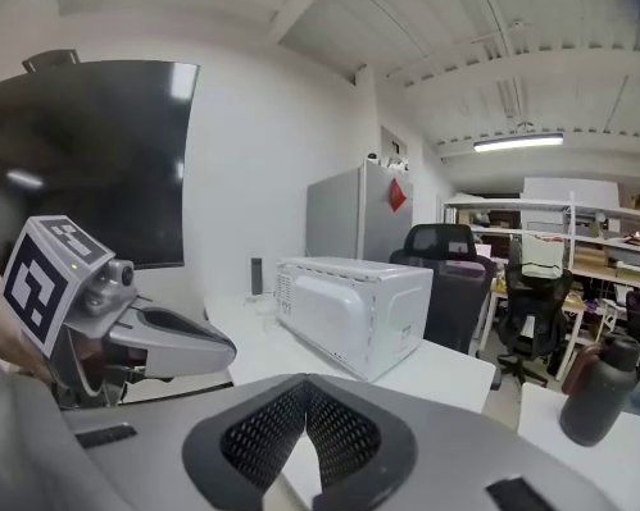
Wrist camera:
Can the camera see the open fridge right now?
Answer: No
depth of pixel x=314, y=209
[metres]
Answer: Around 1.31 m
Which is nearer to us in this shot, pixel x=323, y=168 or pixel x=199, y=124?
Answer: Pixel x=199, y=124
